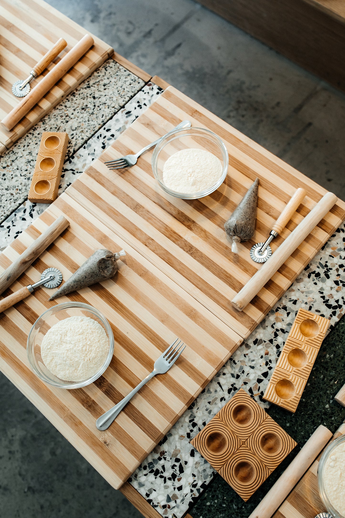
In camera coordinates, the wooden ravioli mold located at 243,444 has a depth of 29.9 inches.
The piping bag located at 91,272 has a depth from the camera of 32.1 inches.
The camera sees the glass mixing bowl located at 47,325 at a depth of 31.8 inches.
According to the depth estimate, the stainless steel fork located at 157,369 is 31.1 inches from the camera.
